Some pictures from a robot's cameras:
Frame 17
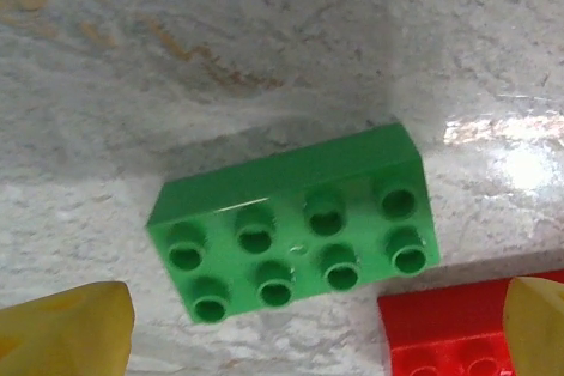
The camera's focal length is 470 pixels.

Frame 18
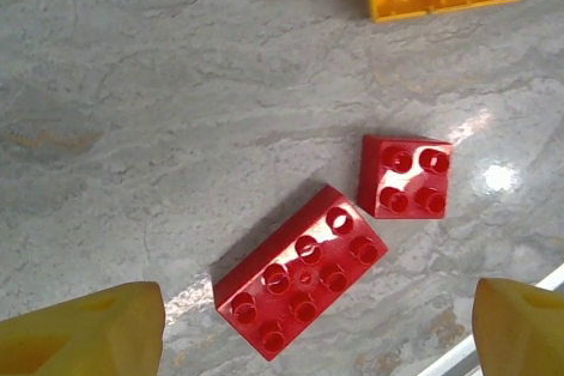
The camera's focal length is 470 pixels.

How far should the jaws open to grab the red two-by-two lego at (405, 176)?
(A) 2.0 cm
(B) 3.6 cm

B

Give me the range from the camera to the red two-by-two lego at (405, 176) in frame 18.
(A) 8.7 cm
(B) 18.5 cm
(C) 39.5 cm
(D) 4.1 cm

B

